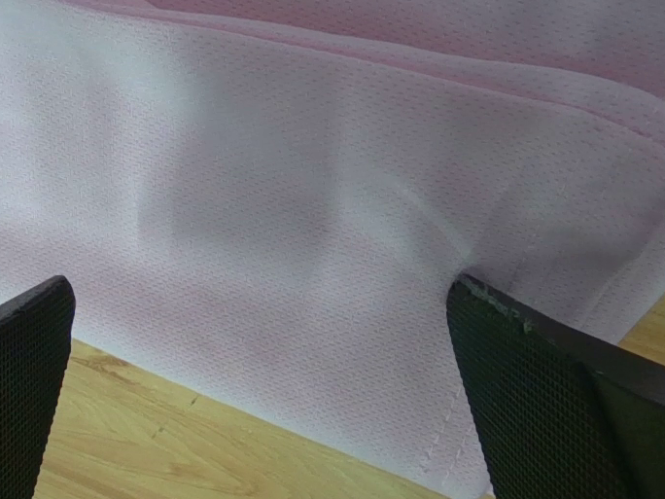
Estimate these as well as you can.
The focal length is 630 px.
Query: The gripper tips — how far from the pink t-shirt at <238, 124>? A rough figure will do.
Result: Right now, the pink t-shirt at <238, 124> is 4 centimetres from the gripper tips.
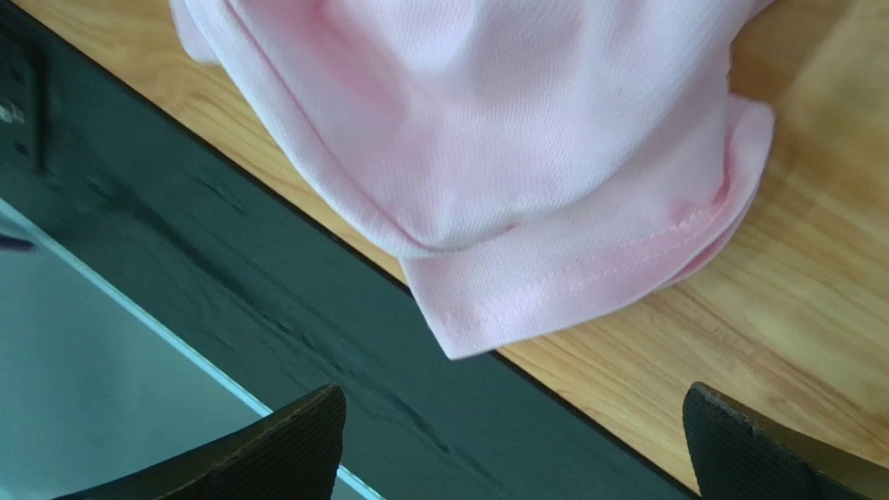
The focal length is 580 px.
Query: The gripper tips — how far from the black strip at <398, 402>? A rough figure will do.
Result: Right now, the black strip at <398, 402> is 14 centimetres from the gripper tips.
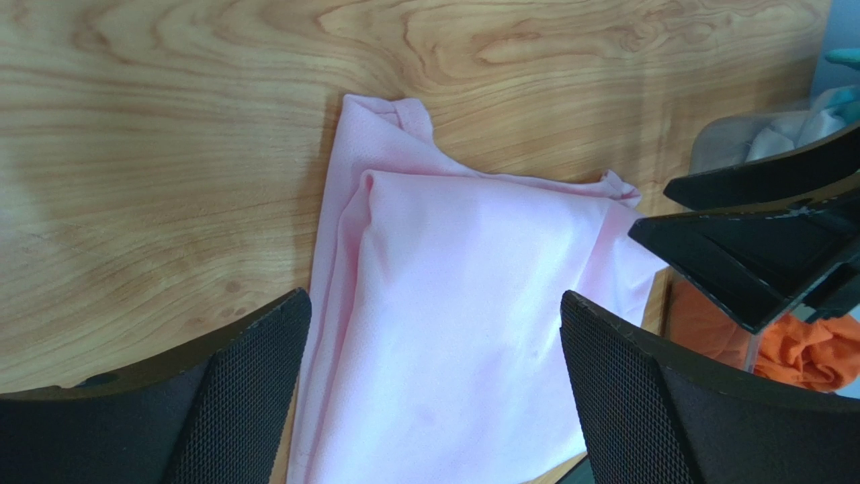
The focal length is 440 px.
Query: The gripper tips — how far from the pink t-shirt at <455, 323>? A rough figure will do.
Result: Right now, the pink t-shirt at <455, 323> is 7 centimetres from the gripper tips.
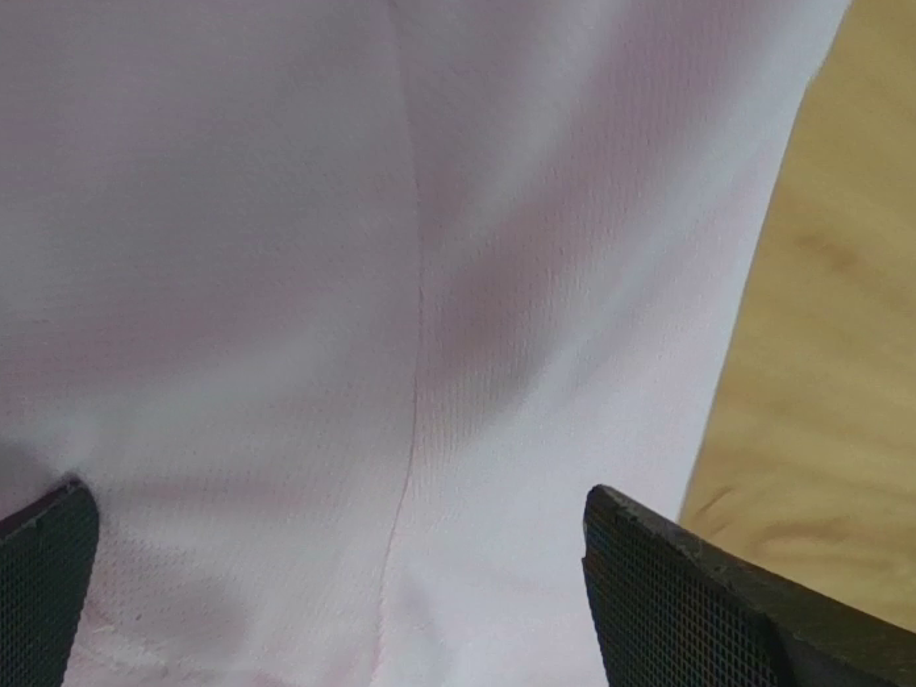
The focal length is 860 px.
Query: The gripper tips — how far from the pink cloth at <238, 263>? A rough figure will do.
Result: Right now, the pink cloth at <238, 263> is 4 centimetres from the gripper tips.
